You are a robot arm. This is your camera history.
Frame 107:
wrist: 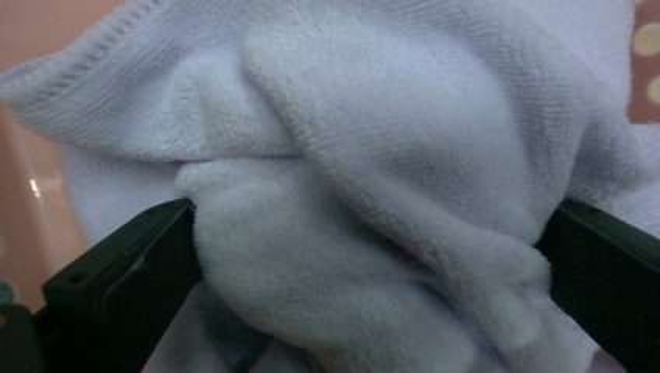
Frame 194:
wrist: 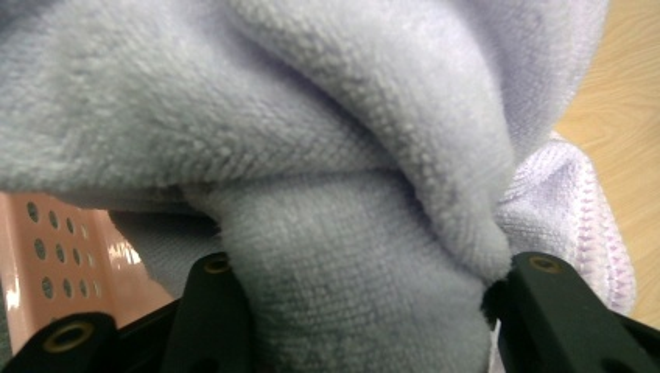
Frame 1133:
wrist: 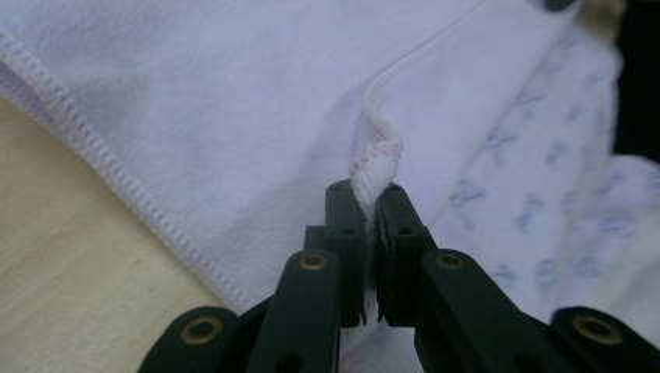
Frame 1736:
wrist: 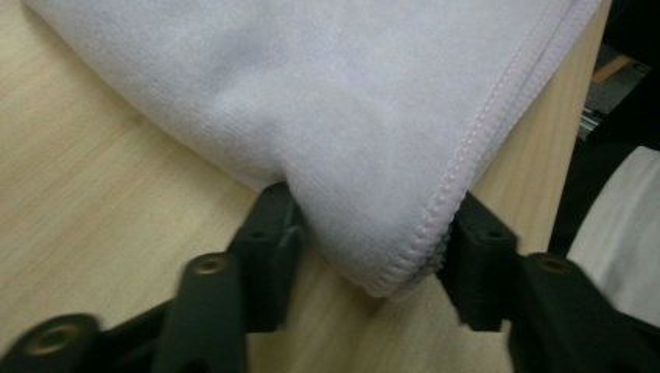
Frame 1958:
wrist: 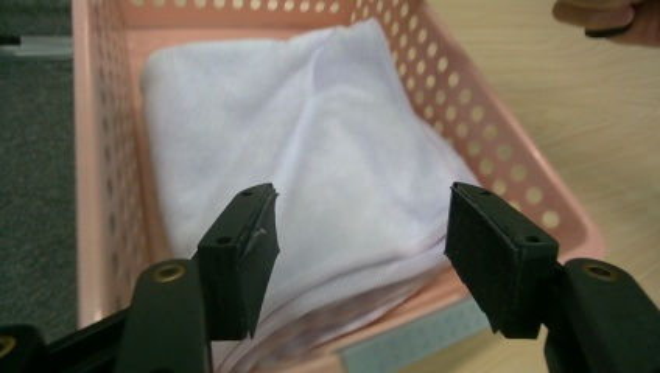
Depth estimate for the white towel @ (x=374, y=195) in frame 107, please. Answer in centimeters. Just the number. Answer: 6.7
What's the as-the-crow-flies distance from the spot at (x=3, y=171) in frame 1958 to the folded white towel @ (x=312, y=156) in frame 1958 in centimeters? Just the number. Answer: 101.4
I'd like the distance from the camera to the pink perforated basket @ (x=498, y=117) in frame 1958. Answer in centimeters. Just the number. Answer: 20.2
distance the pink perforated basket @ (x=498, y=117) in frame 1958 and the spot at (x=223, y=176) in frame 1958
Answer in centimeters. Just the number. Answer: 16.3
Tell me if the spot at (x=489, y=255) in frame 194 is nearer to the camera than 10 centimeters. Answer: yes
